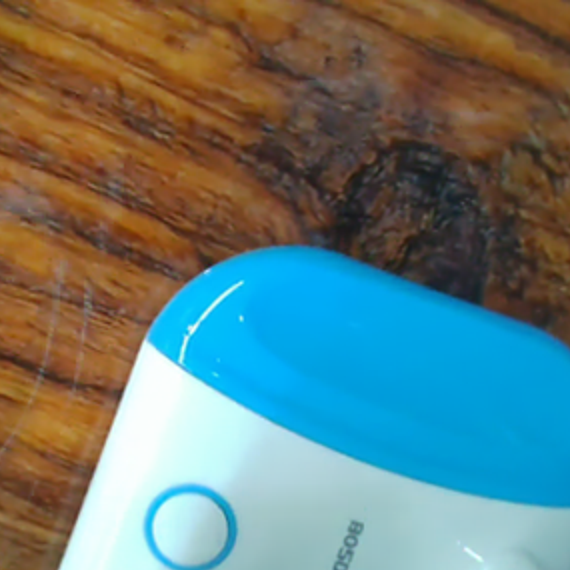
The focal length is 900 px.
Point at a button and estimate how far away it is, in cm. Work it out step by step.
Pixel: (193, 531)
Endpoints: (145, 529), (235, 529)
Apparent span = 235 - 145 = 90 px
Actual span ≈ 2.6 cm
Distance from the camera = focal length × actual span / apparent span = 900 × 2.6 / 90 = 26.0 cm
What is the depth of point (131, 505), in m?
0.26
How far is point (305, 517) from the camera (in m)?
0.26
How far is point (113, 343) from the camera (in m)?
0.27
